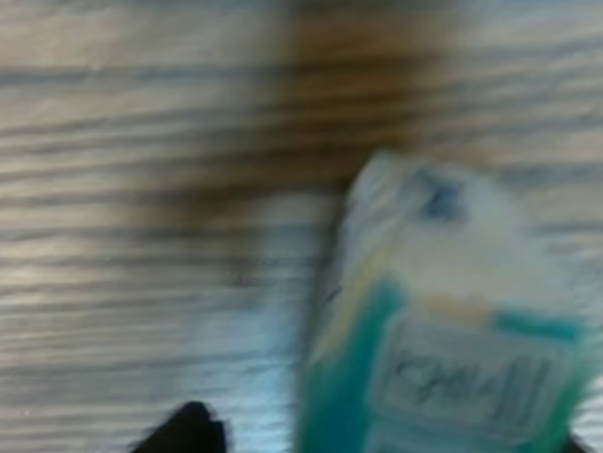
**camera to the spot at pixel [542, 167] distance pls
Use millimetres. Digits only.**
103

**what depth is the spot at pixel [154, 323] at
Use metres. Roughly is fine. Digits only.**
0.12

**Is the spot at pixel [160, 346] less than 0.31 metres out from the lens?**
yes

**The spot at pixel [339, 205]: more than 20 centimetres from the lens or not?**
no

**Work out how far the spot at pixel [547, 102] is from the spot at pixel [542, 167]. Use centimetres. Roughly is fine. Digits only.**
1

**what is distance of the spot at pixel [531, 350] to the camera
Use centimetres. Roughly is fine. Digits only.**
6

